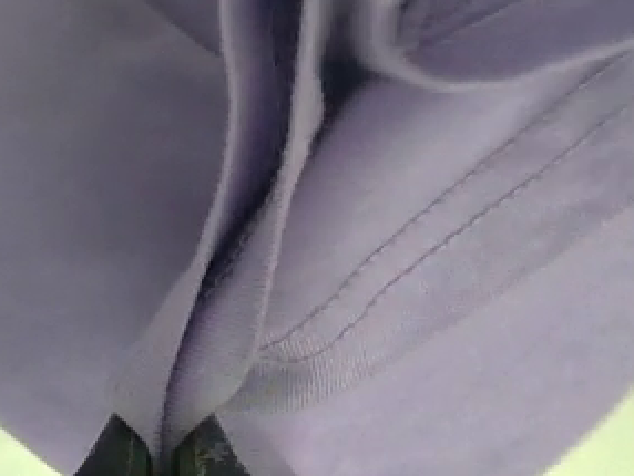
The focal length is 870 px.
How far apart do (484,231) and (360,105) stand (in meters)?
0.045

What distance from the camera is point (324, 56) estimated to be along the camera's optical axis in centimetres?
18.0

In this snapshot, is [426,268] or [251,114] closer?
[251,114]

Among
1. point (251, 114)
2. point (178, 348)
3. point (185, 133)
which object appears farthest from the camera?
point (185, 133)

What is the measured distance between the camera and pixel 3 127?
0.618 feet

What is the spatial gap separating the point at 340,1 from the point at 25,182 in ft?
0.257

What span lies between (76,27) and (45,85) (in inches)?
0.57

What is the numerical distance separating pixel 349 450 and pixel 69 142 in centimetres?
10.0

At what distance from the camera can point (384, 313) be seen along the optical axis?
0.206m

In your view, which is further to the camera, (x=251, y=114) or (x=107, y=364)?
(x=107, y=364)

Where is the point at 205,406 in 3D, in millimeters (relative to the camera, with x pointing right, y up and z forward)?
(-18, -26, 134)

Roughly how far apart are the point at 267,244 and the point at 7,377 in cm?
8.2

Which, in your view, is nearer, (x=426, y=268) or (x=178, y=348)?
(x=178, y=348)

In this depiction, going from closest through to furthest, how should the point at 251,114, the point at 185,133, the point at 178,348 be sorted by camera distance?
the point at 178,348 < the point at 251,114 < the point at 185,133

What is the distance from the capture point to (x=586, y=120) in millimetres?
209

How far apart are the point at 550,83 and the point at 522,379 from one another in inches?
3.05

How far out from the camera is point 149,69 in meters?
0.197

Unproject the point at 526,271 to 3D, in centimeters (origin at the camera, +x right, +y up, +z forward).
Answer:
(4.9, -0.9, 21.9)

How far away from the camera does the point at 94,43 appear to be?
19.3 cm

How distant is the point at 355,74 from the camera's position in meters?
0.187

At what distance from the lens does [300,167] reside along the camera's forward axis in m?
0.180

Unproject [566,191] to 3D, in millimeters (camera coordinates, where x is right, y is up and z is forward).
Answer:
(56, 10, 214)

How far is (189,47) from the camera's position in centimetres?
19.9
